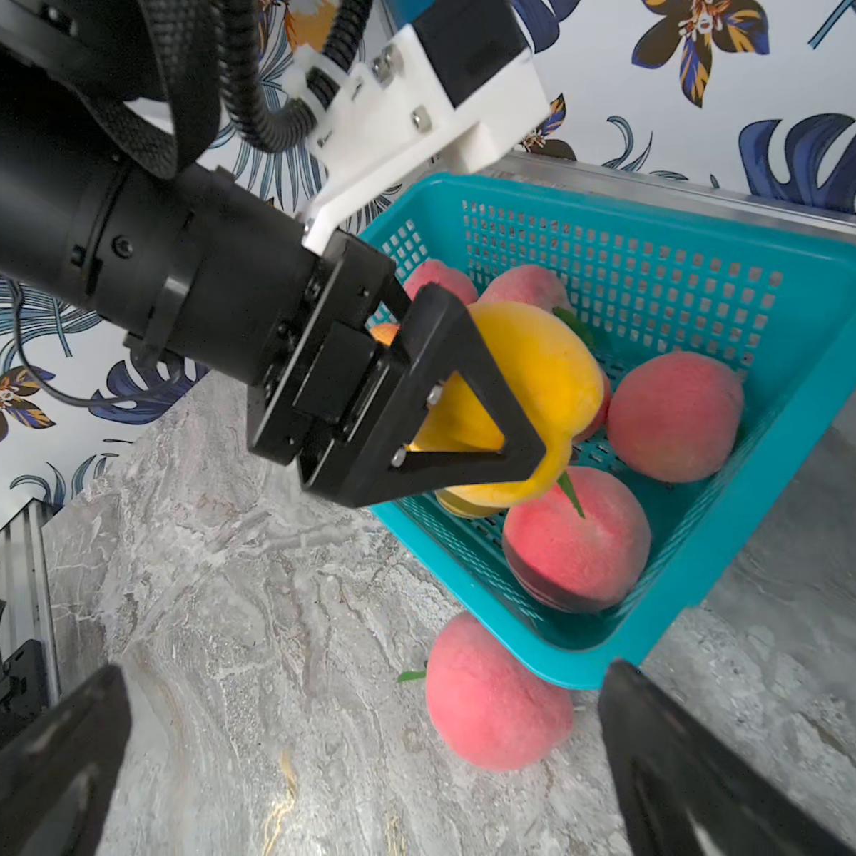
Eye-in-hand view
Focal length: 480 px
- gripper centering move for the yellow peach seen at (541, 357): 6.8 cm to the right, 2.3 cm up
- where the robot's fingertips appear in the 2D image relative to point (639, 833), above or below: above
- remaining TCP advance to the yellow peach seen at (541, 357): 12.0 cm
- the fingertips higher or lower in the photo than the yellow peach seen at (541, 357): lower
